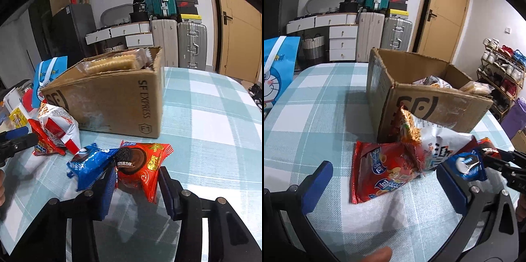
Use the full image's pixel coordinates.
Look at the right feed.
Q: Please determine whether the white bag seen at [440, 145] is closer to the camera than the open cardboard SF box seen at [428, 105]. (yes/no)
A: Yes.
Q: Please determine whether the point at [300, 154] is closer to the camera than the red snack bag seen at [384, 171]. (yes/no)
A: No.
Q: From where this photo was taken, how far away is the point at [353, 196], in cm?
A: Approximately 13.0 centimeters.
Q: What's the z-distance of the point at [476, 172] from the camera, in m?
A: Approximately 0.151 meters.
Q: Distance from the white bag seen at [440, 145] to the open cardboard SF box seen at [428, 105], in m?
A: Approximately 0.052 meters.
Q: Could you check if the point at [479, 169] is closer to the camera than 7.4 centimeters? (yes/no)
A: No.
